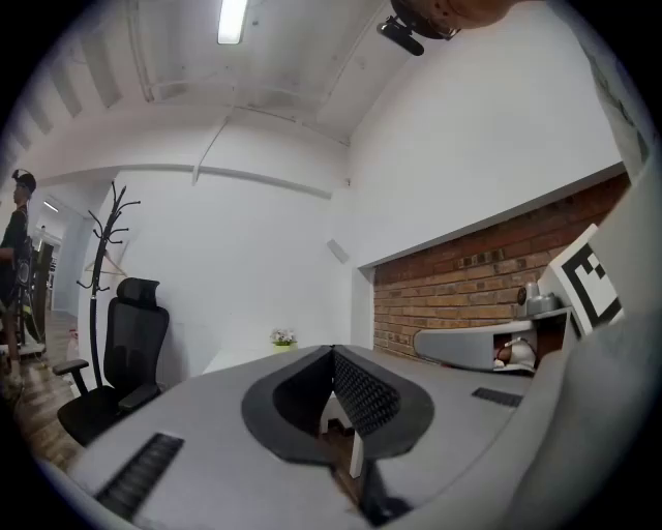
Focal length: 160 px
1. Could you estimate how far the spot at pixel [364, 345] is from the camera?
46.1 inches
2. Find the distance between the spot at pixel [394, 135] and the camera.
40.0 inches
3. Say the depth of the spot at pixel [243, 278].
42.9 inches
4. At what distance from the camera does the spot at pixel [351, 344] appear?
44.8 inches
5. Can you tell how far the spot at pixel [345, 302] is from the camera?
50.3 inches
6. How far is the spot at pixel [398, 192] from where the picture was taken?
37.4 inches
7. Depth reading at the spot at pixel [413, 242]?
32.1 inches
